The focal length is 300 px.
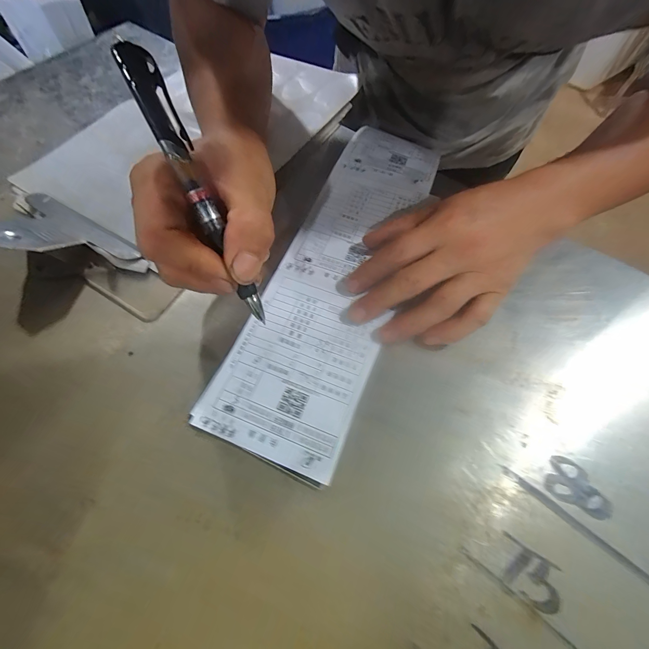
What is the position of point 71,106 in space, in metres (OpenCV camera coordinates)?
(-0.303, -0.261, 0.355)

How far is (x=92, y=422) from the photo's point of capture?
0.640 ft

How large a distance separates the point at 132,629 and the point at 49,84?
56.7 centimetres

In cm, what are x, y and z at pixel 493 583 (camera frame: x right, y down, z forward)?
(8.6, 13.2, 15.1)

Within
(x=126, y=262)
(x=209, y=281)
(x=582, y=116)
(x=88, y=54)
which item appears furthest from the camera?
(x=582, y=116)

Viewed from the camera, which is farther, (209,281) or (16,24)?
(16,24)

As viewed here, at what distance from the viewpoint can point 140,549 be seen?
0.162 metres

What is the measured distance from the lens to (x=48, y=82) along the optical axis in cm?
37.6

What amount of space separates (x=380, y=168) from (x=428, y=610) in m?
0.322

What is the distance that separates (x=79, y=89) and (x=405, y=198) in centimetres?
43.3

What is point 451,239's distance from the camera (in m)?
0.191

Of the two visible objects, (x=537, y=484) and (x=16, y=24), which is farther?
(x=16, y=24)

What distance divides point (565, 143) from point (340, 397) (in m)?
2.198

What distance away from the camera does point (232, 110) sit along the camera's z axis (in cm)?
20.8

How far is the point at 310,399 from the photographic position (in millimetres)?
193

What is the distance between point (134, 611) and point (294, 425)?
119 millimetres

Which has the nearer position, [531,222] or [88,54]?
[531,222]

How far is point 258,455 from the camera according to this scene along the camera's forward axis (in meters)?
0.179

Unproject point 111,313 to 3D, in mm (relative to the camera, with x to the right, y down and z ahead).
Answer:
(-163, -9, 226)

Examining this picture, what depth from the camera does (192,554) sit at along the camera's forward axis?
163mm

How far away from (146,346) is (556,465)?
0.275 meters

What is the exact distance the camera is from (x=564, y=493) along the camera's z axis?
0.544ft

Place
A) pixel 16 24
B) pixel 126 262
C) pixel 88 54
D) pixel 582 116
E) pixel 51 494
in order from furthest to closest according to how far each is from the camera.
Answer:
pixel 582 116, pixel 16 24, pixel 88 54, pixel 126 262, pixel 51 494
